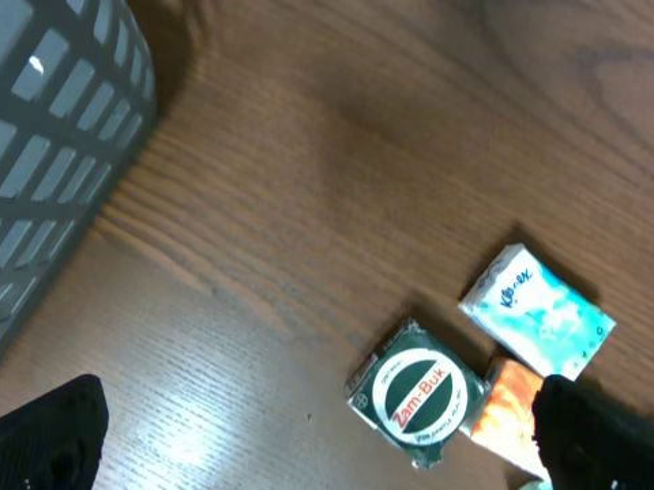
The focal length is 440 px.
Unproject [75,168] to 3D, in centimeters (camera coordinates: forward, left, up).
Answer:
(22.3, 12.9, 4.0)

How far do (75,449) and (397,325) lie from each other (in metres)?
0.226

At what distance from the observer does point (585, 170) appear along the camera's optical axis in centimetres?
29.7

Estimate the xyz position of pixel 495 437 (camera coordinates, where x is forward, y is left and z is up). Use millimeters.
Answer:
(261, -99, -114)

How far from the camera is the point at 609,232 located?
297 millimetres

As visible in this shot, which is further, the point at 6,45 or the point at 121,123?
the point at 121,123

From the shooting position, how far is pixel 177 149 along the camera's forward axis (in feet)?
0.946

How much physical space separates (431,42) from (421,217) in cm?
11.7

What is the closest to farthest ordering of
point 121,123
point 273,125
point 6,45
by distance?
point 6,45, point 121,123, point 273,125

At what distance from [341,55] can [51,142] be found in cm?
18.5

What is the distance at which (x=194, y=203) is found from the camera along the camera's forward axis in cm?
28.8

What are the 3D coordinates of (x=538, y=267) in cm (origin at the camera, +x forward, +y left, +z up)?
(26.6, -12.6, -1.3)

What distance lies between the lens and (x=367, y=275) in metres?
0.290

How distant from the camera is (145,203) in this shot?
0.940 ft

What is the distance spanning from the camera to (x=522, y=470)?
0.290 m

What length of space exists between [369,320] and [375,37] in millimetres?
188

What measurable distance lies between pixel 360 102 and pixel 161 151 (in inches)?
5.31

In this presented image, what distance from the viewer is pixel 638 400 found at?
11.60 inches

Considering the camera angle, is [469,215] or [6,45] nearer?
[6,45]

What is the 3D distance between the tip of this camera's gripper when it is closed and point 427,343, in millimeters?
185

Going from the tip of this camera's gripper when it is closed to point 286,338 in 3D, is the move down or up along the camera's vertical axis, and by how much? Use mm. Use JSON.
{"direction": "down", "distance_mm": 27}

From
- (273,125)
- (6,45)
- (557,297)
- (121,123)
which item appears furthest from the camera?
(273,125)

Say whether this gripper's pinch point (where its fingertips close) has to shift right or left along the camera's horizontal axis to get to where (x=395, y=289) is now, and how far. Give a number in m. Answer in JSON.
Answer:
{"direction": "right", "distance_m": 0.048}

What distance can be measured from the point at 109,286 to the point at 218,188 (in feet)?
0.314

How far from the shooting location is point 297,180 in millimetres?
290

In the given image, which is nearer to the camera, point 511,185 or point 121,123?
point 121,123

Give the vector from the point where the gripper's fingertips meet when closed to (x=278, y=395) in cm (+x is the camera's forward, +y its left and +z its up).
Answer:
(19.1, 2.8, -6.4)
